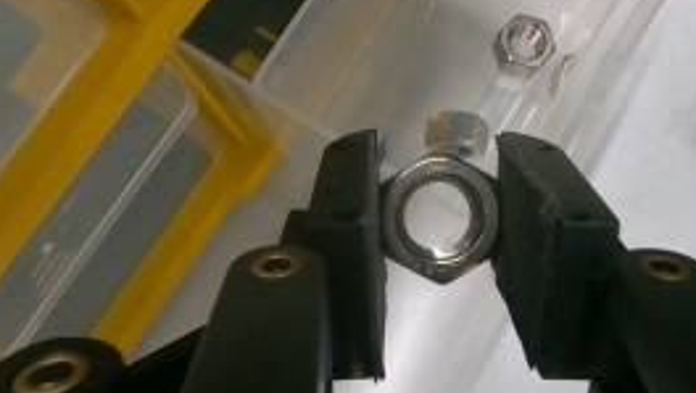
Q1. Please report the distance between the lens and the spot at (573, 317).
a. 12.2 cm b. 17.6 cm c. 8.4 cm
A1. c

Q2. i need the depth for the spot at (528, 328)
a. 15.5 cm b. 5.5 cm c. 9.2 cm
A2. c

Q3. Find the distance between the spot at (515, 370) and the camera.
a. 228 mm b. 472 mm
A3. a

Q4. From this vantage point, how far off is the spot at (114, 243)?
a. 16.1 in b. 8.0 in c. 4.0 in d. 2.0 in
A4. b

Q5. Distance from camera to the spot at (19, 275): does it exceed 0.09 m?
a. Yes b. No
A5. a

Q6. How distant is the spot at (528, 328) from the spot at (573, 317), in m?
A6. 0.009 m

